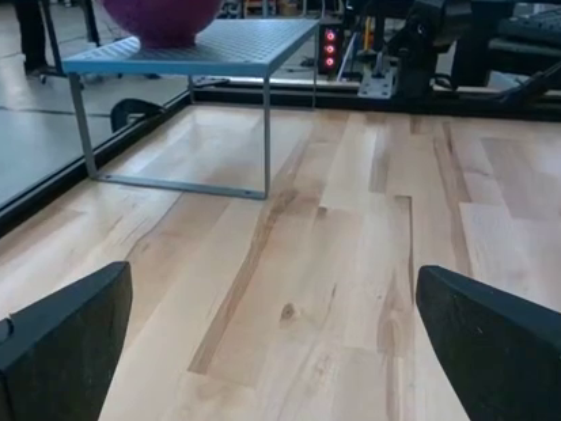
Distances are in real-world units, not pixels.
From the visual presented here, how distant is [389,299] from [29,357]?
0.391 metres

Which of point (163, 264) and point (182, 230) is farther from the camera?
point (182, 230)

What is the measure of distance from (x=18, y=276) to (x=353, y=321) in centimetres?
33.9

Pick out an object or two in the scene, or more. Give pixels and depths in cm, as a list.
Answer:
- purple bowl (162, 6): 51.0 cm

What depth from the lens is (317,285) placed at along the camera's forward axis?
0.426 meters

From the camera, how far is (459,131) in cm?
72.1

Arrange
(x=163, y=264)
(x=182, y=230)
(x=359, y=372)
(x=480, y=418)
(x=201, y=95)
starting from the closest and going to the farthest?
(x=480, y=418), (x=359, y=372), (x=163, y=264), (x=182, y=230), (x=201, y=95)

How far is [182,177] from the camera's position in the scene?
1.991 feet

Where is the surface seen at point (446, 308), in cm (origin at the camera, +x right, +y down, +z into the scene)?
(3.5, 2.1, 9.9)

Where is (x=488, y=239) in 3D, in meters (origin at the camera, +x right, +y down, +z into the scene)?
(0.222, 0.031, 0.498)

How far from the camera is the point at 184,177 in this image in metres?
0.607

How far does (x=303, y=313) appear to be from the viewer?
398 millimetres

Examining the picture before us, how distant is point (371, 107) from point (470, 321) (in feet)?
2.503

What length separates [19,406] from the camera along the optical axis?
0.193 feet

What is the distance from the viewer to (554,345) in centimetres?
7.2

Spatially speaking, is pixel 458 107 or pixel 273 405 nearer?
pixel 273 405

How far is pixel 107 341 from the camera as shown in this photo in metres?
0.089

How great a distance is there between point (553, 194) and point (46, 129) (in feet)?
8.055
